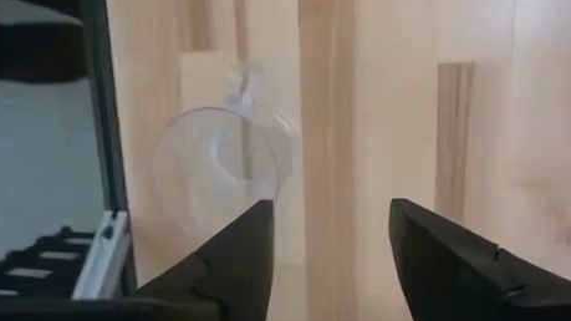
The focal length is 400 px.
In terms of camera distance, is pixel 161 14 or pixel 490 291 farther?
pixel 161 14

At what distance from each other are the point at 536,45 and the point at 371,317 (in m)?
0.217

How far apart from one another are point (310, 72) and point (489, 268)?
0.221m

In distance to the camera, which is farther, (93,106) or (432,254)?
(93,106)

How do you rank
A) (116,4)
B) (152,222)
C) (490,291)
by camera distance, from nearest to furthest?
1. (490,291)
2. (116,4)
3. (152,222)

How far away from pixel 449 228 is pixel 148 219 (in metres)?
0.280

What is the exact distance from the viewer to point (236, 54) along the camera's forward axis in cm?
28.0

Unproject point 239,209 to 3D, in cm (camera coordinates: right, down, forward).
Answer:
(-3.4, 3.7, 30.5)

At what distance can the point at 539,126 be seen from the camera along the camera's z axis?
0.823 feet

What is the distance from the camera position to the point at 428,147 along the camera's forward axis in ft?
0.877

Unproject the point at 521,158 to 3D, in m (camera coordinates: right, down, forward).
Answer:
(0.153, -0.001, 0.257)

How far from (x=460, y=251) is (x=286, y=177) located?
0.221m

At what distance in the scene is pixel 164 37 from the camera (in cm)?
28.8

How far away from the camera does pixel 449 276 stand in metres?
0.076

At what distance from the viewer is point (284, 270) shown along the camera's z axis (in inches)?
12.14

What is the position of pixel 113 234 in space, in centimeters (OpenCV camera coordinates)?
(-13.9, 6.0, 33.1)

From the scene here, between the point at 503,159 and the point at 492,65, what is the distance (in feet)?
0.203

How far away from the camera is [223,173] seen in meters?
0.302

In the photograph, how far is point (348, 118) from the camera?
0.900 feet

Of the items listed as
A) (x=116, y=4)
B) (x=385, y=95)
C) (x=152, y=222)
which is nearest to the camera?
(x=385, y=95)

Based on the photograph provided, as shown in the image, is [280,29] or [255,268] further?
[280,29]

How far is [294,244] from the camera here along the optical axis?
11.89 inches

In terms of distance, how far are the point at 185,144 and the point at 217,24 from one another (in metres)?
0.091
